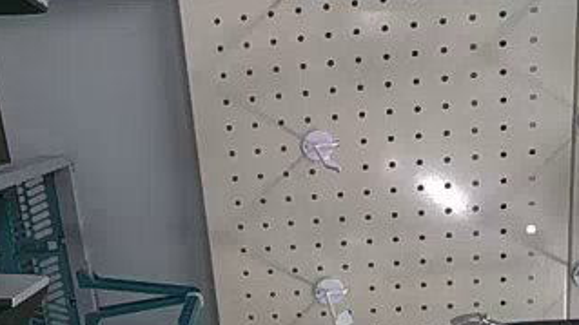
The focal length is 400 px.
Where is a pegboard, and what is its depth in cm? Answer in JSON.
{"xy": [416, 64], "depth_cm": 41.1}
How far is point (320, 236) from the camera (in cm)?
45.2
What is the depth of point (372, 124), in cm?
42.5
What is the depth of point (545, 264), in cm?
43.4
